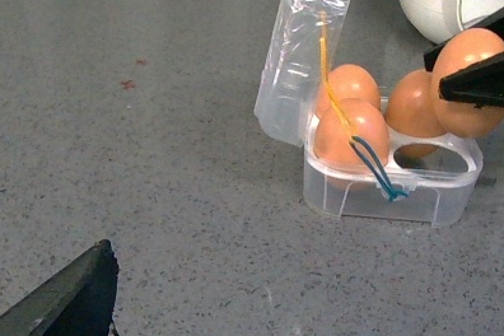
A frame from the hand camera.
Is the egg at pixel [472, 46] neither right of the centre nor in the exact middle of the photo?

No.

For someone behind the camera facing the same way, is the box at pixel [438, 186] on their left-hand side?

No.

